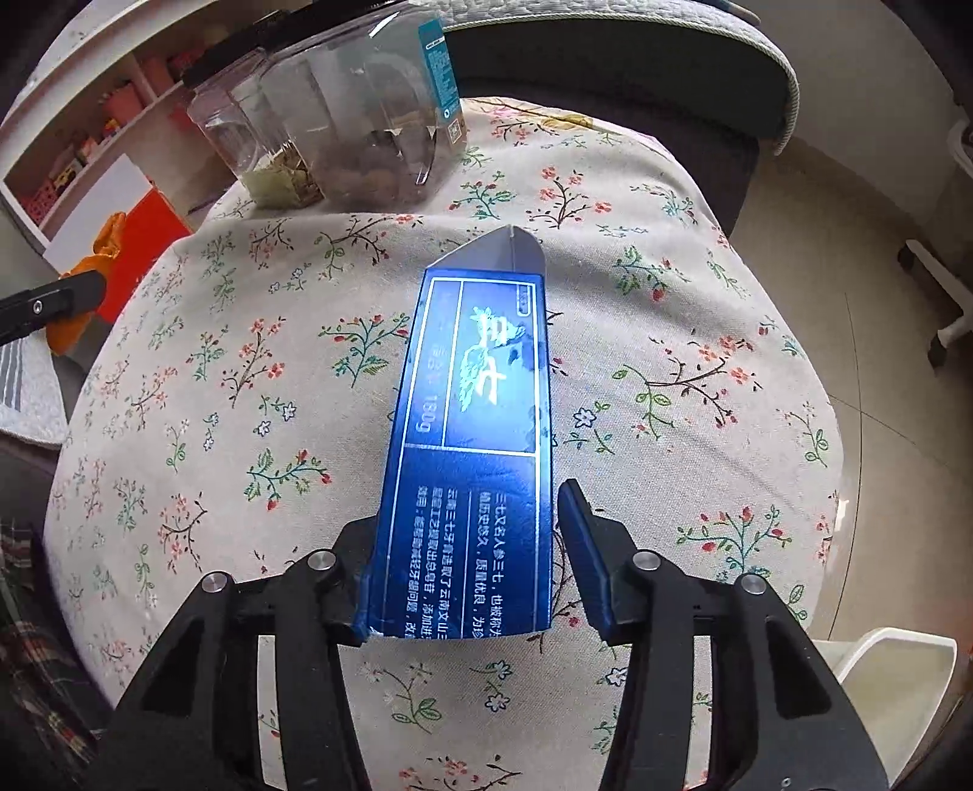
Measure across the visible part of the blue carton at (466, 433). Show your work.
Physical size ≈ 4.1 cm
Opposite edges: (392, 433), (550, 433)
Size in the image = 550 - 392 = 158 px
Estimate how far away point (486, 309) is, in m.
0.11
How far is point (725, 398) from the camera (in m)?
0.15
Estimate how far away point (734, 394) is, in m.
0.15
